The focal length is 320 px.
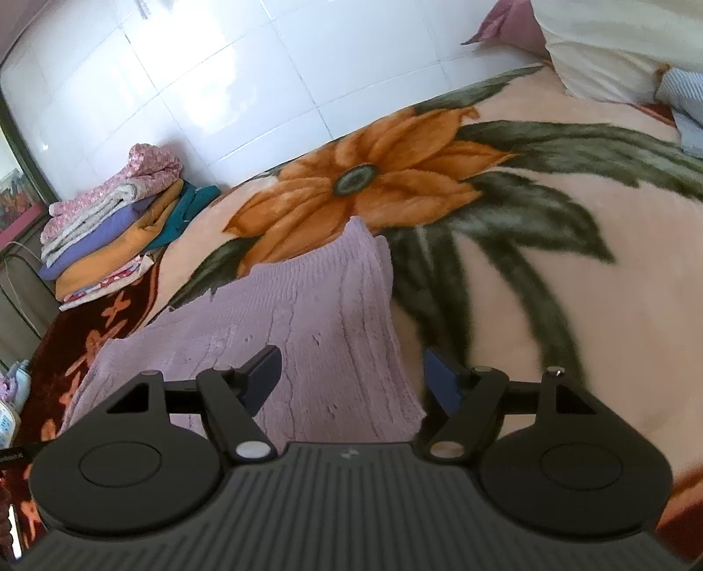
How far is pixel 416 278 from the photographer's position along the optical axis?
262 millimetres

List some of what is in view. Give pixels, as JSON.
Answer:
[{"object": "white pillow", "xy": [615, 48]}]

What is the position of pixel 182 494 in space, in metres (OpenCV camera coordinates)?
(-0.028, 0.036, 0.041)

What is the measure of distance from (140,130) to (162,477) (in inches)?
36.46

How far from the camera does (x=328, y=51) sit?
628mm

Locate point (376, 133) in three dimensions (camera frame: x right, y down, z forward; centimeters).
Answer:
(4.7, -26.7, 56.9)

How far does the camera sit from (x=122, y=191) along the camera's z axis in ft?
1.806

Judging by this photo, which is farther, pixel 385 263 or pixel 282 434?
pixel 385 263

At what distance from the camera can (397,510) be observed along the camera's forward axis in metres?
0.041

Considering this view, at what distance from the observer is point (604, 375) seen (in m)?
0.140

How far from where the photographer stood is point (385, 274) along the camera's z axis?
27.2 cm

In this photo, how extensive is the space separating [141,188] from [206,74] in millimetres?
316

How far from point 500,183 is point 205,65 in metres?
0.709

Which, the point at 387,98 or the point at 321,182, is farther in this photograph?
the point at 387,98

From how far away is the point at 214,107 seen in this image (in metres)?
0.680

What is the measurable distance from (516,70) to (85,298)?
114.9cm

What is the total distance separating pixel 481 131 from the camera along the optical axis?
455 millimetres

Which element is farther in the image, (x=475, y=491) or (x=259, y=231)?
(x=259, y=231)
